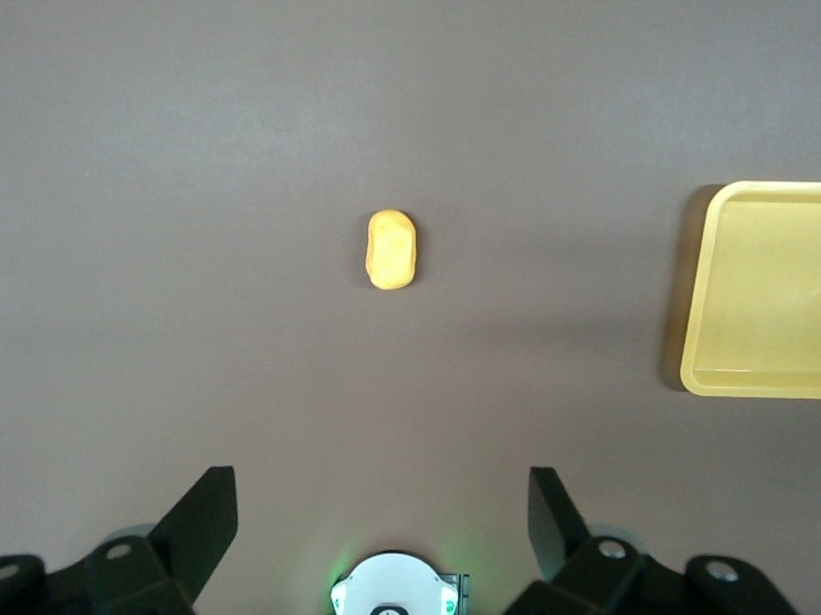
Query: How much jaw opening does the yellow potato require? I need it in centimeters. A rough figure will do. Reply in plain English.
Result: 5 centimeters wide.
